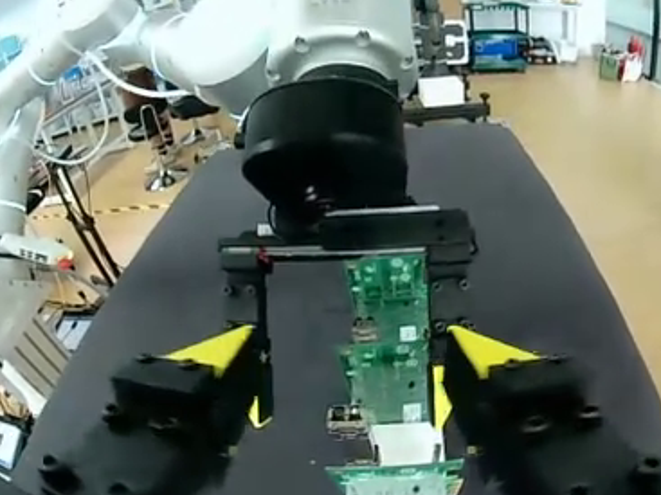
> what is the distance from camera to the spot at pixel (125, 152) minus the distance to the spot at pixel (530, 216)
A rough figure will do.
Around 2901mm deeper.
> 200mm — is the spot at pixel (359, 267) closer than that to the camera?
no
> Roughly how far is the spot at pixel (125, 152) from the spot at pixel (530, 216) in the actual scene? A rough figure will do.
roughly 3855mm
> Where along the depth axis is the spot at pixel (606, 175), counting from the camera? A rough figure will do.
About 1642mm from the camera.
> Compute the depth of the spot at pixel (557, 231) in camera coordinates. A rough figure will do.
Its depth is about 449mm.
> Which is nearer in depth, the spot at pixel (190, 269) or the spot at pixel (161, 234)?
Pretty sure it's the spot at pixel (190, 269).
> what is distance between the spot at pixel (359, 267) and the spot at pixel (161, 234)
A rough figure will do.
The distance is about 473mm.
